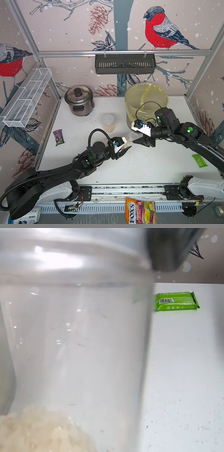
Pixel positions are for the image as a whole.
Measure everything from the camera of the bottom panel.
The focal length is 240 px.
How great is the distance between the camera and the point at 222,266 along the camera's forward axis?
64.8 centimetres

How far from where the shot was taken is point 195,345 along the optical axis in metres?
0.46

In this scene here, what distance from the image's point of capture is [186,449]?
32.2cm

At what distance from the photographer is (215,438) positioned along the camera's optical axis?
33.6cm

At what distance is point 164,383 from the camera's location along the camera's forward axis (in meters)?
0.40

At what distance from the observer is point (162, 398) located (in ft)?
1.23

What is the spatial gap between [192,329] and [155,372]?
126 millimetres

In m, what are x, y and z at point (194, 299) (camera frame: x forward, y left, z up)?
(0.554, -0.148, 0.077)

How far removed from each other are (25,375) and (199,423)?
327 mm

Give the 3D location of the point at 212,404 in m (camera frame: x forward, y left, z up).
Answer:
(0.373, -0.118, -0.077)

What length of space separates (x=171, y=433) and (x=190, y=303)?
0.915ft

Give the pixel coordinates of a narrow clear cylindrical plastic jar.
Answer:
(36, 343)

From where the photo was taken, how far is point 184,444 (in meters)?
0.33

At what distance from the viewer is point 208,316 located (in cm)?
52.5
